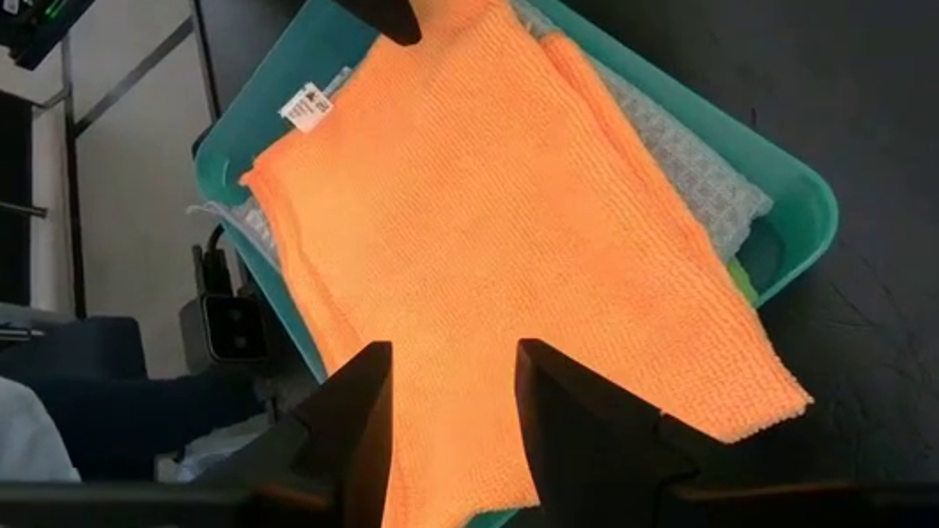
### Tell me, which is closer to the gripper's fingertips: the yellow-orange towel at [484, 224] or the white label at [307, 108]?
the yellow-orange towel

### To reach the yellow-orange towel at [484, 224], which way would the teal tray at [321, 46] need to slide across the image, right or left?
right

### With respect to the picture, does the teal tray at [321, 46] head down or up to reach the yellow-orange towel at [484, 224]?
down

